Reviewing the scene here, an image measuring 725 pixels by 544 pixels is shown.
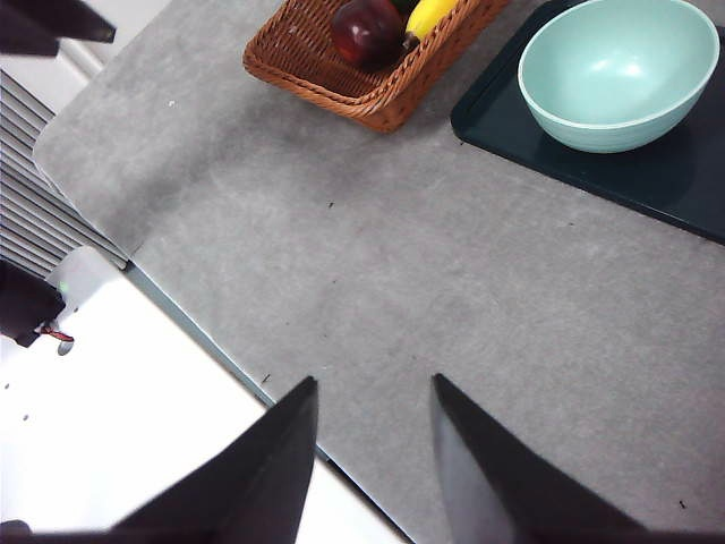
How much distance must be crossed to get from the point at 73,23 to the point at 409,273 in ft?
0.914

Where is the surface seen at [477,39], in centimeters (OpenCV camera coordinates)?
(9.8, -21.4, 47.5)

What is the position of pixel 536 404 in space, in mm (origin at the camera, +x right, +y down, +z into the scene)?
(99, 81, 309)

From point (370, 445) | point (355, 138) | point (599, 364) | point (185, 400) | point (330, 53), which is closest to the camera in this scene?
point (599, 364)

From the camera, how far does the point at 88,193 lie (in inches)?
23.00

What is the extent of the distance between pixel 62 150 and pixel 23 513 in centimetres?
43.8

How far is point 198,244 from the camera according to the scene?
480 millimetres

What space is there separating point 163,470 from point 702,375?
0.361m

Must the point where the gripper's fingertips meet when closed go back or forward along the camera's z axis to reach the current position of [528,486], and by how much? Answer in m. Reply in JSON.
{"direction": "back", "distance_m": 0.048}

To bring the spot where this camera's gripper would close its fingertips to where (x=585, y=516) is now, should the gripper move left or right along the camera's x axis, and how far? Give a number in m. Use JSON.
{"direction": "right", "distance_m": 0.027}

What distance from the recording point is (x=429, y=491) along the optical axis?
0.308 metres

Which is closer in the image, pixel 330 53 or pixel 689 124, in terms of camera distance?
pixel 689 124

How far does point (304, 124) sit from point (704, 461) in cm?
41.8

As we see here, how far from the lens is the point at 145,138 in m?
0.595

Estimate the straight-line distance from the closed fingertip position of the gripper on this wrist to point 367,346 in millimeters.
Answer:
245

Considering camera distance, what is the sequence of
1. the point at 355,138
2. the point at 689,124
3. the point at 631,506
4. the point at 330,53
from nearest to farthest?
the point at 631,506, the point at 689,124, the point at 355,138, the point at 330,53

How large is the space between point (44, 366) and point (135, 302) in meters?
0.103

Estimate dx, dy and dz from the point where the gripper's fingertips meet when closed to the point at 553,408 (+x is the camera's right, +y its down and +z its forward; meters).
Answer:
(0.107, 0.052, 0.181)

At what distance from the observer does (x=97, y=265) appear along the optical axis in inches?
20.32

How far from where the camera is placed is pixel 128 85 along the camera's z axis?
0.665 meters

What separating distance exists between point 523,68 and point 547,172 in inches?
2.97

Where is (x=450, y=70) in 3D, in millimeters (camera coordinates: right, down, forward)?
(72, -182, 467)

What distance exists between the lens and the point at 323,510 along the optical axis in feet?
1.066

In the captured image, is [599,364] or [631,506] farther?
[599,364]

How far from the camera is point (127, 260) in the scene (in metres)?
0.515

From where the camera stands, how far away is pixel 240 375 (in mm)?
401

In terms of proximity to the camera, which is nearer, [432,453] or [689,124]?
[432,453]
